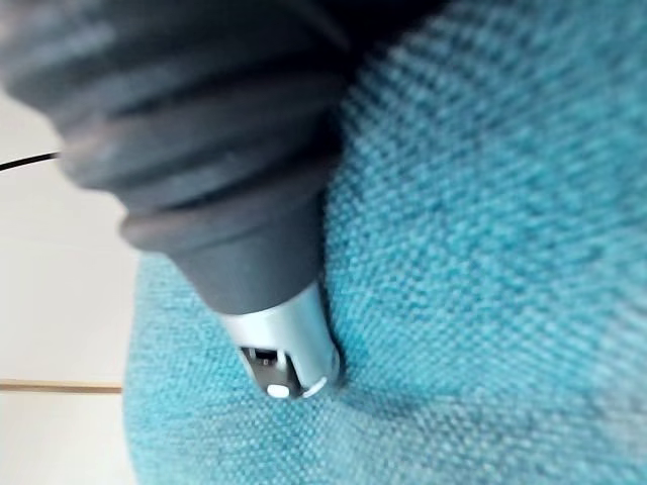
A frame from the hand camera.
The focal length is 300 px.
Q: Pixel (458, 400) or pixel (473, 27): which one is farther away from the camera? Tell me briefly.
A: Looks like pixel (458, 400).
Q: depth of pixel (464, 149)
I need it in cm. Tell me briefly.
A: Looks like 5.8 cm.
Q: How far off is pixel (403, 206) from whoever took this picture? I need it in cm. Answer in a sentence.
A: I'd say 6.6 cm.
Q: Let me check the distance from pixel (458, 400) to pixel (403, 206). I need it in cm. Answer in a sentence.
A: My estimate is 4.9 cm.
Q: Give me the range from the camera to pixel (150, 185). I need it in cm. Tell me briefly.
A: Looks like 6.2 cm.
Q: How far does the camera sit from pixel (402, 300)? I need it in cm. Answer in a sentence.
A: That's 7.4 cm.
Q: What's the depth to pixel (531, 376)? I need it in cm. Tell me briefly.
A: Maybe 6.3 cm.
